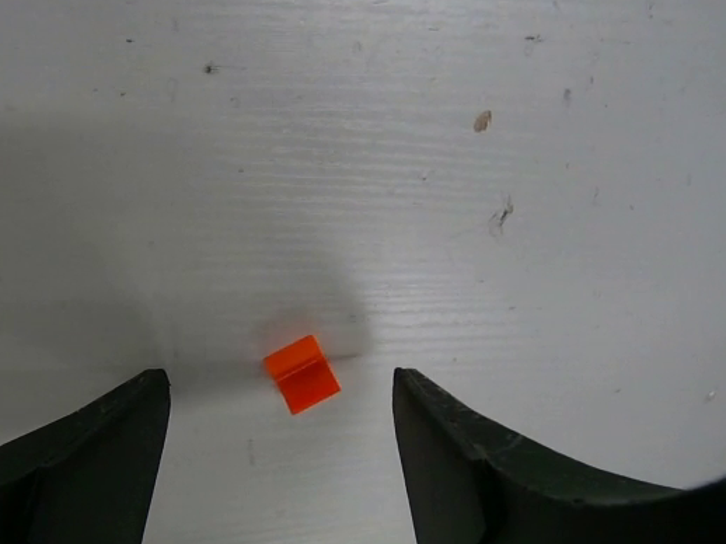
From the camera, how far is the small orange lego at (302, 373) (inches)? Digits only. 6.1
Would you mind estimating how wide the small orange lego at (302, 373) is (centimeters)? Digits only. 1.7
